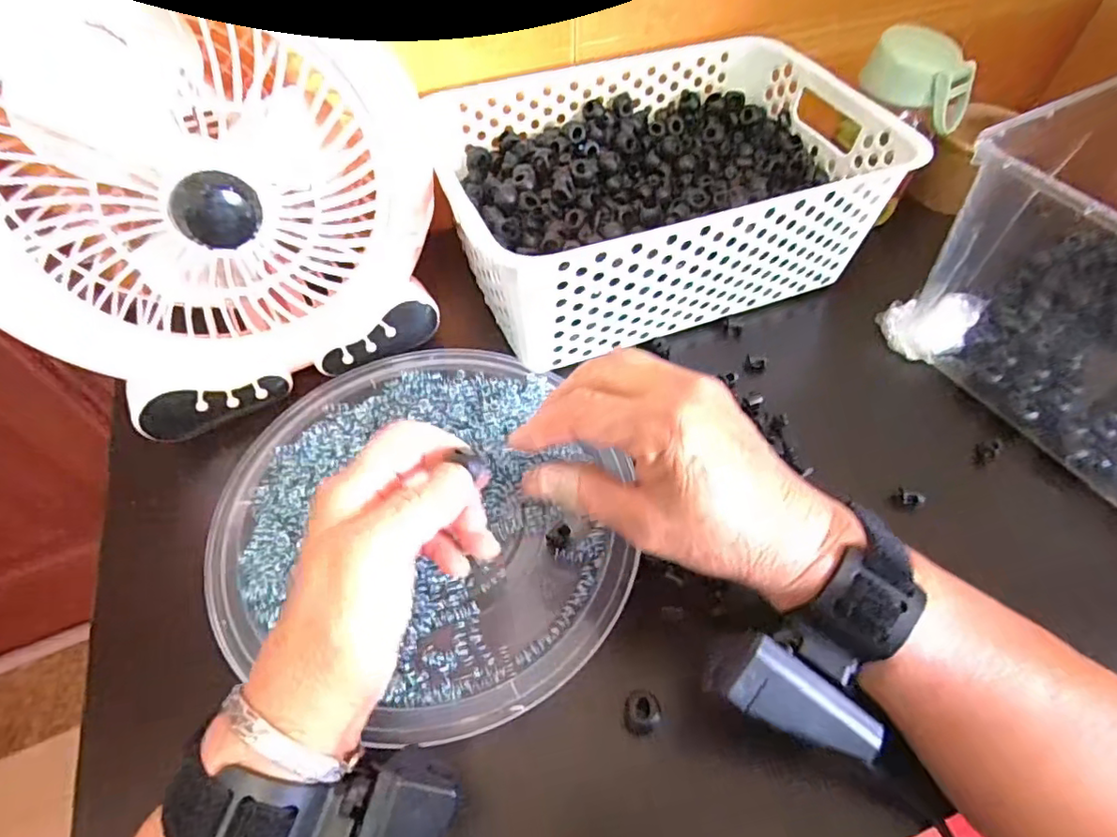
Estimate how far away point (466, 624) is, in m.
0.33
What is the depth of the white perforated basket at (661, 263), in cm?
43.6
